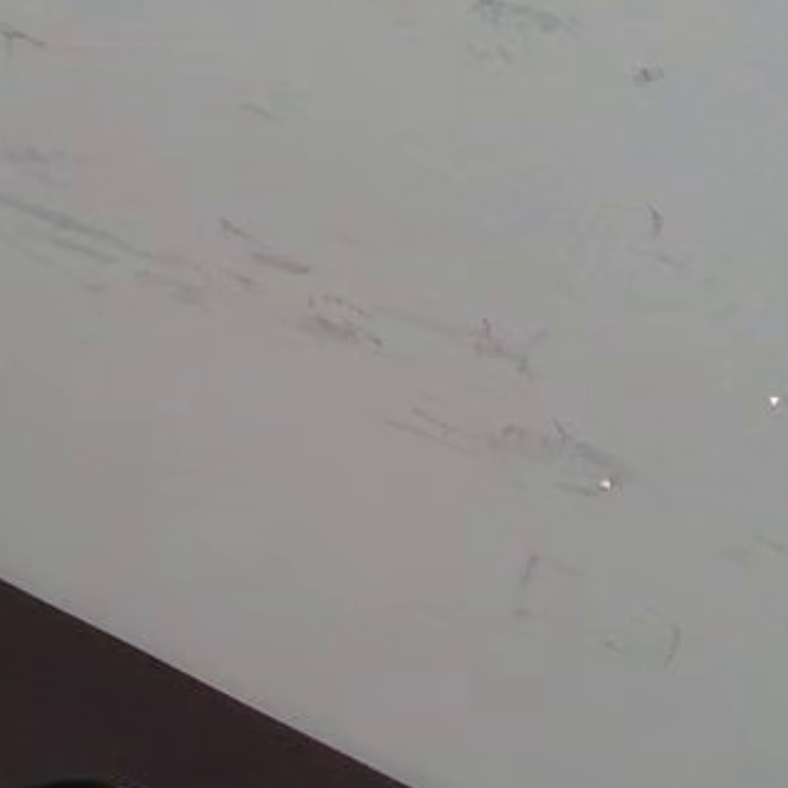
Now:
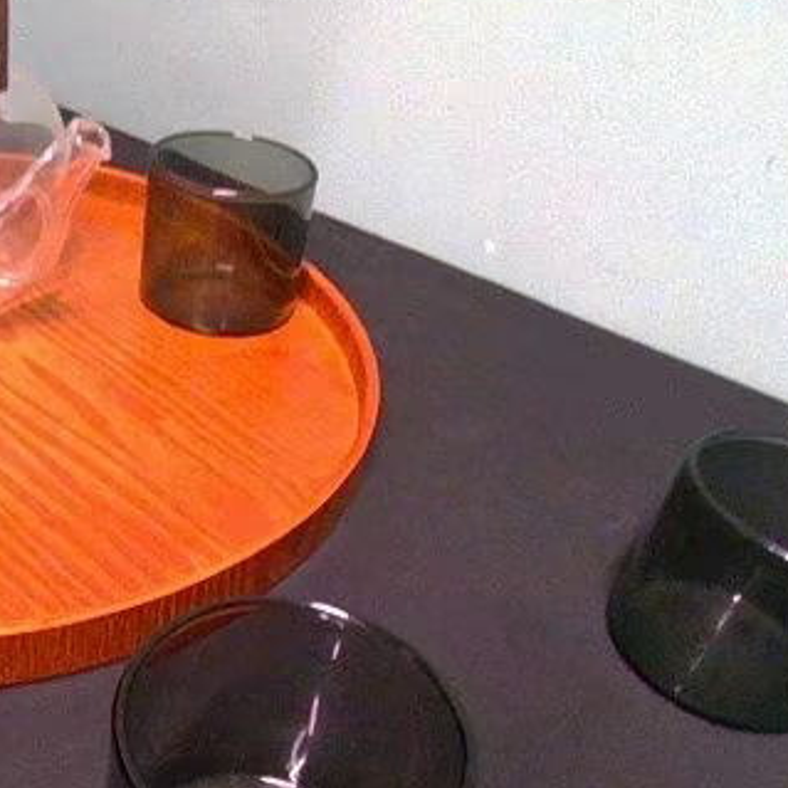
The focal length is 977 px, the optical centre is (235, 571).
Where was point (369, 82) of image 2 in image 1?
out of view
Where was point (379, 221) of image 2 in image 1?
out of view
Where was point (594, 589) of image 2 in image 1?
out of view
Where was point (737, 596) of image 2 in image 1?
out of view
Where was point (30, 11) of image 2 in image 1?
out of view
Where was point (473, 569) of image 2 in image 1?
out of view
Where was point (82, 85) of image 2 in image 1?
out of view
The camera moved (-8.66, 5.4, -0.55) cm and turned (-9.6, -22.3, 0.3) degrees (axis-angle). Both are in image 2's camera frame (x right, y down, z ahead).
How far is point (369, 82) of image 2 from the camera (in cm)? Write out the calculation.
Same point in image 1: out of view, so can't triangulate
Depth ≈ 49.0 cm
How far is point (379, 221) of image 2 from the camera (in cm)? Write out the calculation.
Same point in image 1: out of view, so can't triangulate
Depth ≈ 52.2 cm
